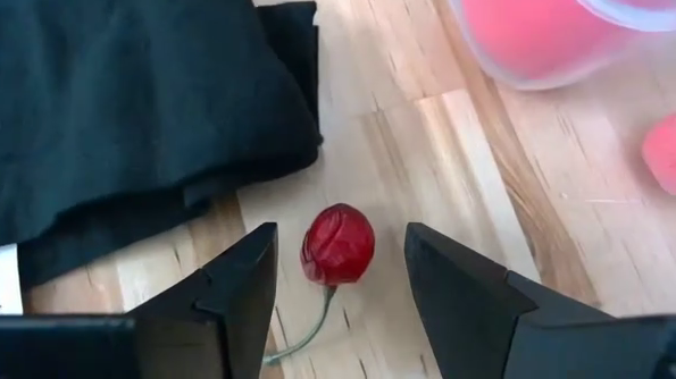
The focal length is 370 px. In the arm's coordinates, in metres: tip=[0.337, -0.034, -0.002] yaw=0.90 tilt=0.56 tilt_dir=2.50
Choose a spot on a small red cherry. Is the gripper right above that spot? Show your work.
Small red cherry: at (336, 244)
Where the gripper would land: (348, 242)
Error right in the picture ≈ -0.004 m
Error up in the picture ≈ 0.000 m
Picture right, in the arm's axes = (cos(yaw), sin(yaw)) = (cos(0.90), sin(0.90)) = (0.622, 0.783)
Picture up, in the arm's axes = (-sin(yaw), cos(yaw)) = (-0.783, 0.622)
Move = error right · picture right + error up · picture up = -0.004 · (0.622, 0.783) + 0.000 · (-0.783, 0.622) = (-0.002, -0.003) m
Goal = tip + move = (0.337, -0.034) + (-0.002, -0.003) = (0.335, -0.037) m
Distance to move = √((-0.002)² + (-0.003)²) = 0.004 m
Lined up (within 0.02 m)? 0.004 < 0.02, so yes
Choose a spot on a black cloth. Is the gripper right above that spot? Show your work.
Black cloth: at (98, 95)
Where the gripper would land: (348, 242)
Error right in the picture ≈ -0.076 m
Error up in the picture ≈ 0.044 m
Picture right, in the arm's axes = (cos(yaw), sin(yaw)) = (cos(0.90), sin(0.90)) = (0.622, 0.783)
Picture up, in the arm's axes = (-sin(yaw), cos(yaw)) = (-0.783, 0.622)
Move = error right · picture right + error up · picture up = -0.076 · (0.622, 0.783) + 0.044 · (-0.783, 0.622) = (-0.082, -0.032) m
Goal = tip + move = (0.337, -0.034) + (-0.082, -0.032) = (0.255, -0.066) m
Distance to move = √((-0.082)² + (-0.032)²) = 0.088 m
Lined up (within 0.02 m)? 0.088 ≥ 0.02, so no
